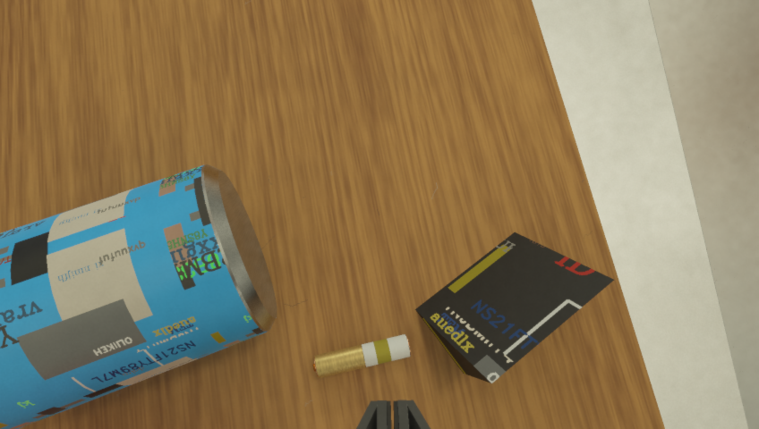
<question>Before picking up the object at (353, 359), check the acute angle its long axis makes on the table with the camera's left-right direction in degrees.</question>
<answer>13</answer>
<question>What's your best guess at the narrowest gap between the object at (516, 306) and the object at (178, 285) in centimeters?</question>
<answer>6.7</answer>
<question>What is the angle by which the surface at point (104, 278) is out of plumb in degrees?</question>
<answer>83</answer>
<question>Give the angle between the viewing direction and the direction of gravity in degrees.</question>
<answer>14</answer>
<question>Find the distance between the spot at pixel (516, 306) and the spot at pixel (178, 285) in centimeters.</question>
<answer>13.6</answer>
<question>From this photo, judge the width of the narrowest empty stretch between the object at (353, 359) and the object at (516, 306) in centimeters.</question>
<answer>1.2</answer>
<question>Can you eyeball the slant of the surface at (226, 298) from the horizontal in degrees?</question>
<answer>38</answer>
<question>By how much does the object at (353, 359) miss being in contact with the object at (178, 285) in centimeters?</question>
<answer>2.7</answer>
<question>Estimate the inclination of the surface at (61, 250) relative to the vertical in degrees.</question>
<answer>71</answer>
